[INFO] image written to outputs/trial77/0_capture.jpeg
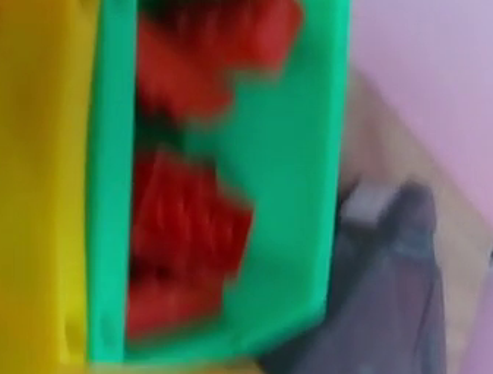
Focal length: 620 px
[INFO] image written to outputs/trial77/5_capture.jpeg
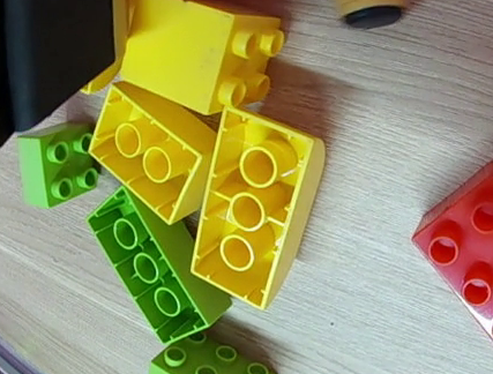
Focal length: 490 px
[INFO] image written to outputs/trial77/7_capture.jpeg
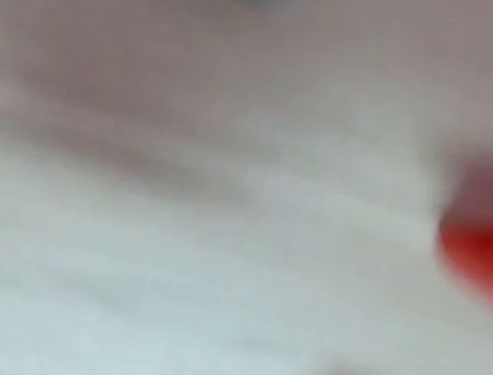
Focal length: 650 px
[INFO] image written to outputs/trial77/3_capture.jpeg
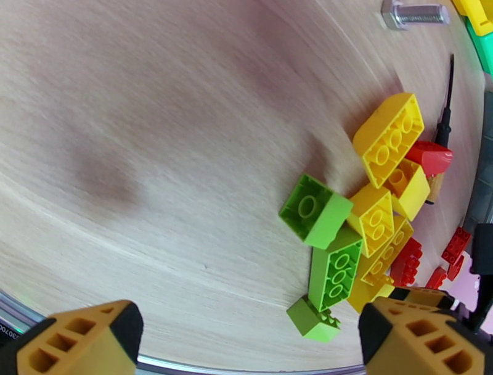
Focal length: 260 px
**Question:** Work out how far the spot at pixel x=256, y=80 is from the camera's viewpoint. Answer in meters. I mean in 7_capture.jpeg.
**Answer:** ~0.156 m

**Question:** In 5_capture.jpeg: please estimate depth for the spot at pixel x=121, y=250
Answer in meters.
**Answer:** ~0.201 m

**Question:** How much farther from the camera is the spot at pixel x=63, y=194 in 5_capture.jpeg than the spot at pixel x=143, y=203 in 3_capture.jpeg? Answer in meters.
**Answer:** 0.078 m

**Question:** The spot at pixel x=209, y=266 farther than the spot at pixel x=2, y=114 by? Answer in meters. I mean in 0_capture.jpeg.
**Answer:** ~0.086 m

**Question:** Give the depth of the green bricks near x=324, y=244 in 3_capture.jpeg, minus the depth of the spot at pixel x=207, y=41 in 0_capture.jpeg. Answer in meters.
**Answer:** -0.087 m

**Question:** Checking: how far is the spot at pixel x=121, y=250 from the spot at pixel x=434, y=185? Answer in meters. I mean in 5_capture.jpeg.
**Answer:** ~0.128 m

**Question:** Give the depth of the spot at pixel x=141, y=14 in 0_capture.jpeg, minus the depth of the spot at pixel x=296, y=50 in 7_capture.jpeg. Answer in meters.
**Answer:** 0.073 m

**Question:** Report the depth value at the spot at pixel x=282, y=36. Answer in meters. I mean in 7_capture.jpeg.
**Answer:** ~0.155 m

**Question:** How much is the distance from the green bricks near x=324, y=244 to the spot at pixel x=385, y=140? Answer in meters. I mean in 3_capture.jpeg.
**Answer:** ~0.077 m

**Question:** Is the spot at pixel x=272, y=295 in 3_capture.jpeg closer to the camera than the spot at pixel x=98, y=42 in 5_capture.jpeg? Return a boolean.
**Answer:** false

